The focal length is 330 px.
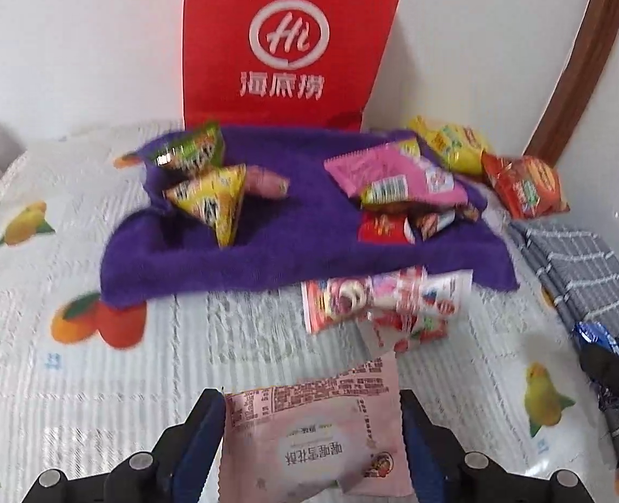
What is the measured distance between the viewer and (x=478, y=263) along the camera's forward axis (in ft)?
0.946

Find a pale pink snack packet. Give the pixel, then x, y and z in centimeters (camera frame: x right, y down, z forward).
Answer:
(313, 444), at (0.1, 6.2, 9.4)

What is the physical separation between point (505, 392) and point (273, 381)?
0.192 metres

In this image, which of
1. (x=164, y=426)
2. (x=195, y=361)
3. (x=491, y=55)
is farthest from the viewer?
(x=491, y=55)

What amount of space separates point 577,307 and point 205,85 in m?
0.486

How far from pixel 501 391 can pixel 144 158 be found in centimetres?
41.9

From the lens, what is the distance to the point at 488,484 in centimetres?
5.3

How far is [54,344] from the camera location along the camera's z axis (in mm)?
185

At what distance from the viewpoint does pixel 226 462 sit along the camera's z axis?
0.309ft

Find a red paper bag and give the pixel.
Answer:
(286, 39)

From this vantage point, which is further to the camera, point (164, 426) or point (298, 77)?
point (298, 77)

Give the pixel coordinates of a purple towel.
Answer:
[292,239]

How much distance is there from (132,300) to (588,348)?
0.299 m

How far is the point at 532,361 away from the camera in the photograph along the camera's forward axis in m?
0.250

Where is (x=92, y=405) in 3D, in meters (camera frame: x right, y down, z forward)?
(-0.142, 0.092, 0.164)

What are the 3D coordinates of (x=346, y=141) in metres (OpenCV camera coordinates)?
(0.046, -0.140, 0.404)

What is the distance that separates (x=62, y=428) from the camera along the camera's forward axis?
147mm

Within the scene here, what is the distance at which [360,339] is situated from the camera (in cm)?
23.7

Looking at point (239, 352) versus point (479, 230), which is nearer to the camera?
point (239, 352)

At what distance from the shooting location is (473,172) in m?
0.475
